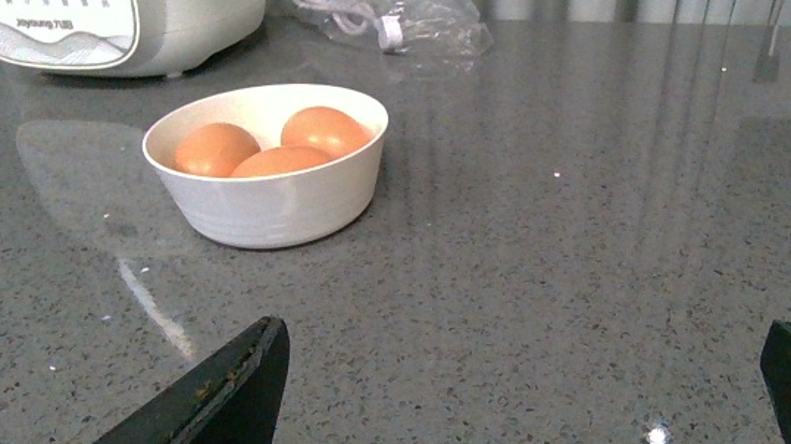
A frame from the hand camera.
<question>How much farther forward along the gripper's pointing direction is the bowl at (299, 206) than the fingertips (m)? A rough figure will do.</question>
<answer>0.15 m</answer>
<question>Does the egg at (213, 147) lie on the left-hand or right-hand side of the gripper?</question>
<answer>left</answer>
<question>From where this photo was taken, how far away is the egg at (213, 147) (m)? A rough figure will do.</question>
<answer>0.29 m</answer>
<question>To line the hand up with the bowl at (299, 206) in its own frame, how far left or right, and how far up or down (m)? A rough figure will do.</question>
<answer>left: 0.08 m, down: 0.06 m</answer>
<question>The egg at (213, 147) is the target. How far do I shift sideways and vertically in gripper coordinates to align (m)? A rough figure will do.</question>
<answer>left: 0.13 m, down: 0.05 m</answer>
